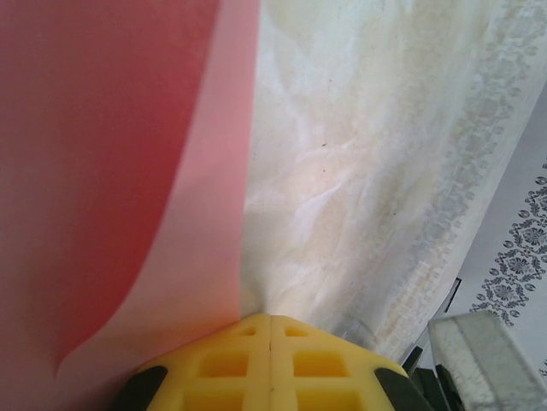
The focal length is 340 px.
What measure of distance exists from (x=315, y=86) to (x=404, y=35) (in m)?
0.041

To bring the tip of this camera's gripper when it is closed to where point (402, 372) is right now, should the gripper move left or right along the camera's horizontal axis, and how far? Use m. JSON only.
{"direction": "right", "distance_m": 0.024}

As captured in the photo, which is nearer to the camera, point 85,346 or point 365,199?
point 85,346

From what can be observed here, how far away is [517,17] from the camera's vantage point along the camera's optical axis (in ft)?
0.595

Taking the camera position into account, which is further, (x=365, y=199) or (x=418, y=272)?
(x=418, y=272)

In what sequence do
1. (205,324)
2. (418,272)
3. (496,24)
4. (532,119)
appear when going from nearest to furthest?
(205,324) < (496,24) < (418,272) < (532,119)

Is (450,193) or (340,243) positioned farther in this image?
(450,193)

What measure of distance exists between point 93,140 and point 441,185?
20.3 centimetres

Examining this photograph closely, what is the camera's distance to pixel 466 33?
13.0cm

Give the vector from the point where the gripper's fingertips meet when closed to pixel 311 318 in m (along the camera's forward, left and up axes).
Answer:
(0.030, -0.015, -0.006)

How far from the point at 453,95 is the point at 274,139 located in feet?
0.392

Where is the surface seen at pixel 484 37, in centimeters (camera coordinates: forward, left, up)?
(15.0, -9.7, 7.7)

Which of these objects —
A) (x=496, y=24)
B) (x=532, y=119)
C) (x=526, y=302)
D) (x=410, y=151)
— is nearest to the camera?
(x=410, y=151)

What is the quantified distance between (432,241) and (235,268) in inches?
8.77

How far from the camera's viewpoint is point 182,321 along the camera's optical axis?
6.9 cm

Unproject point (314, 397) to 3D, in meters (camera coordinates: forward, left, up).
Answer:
(0.059, -0.008, -0.033)

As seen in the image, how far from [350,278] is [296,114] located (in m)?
0.090

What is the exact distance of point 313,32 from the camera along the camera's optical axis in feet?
0.212

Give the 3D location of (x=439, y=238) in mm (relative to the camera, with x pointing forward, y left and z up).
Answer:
(271, -139, -24)

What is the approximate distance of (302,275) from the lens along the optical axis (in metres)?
0.103

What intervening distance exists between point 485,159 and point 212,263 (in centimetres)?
30.5

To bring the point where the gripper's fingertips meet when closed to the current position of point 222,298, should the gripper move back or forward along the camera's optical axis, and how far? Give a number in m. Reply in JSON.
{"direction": "back", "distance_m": 0.017}

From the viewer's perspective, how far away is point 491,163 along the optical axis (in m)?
0.334

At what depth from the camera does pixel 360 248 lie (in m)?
0.134

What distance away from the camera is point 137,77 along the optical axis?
0.142 feet

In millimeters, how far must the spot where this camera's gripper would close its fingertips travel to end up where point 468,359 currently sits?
63

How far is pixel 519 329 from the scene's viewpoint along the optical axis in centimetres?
61.2
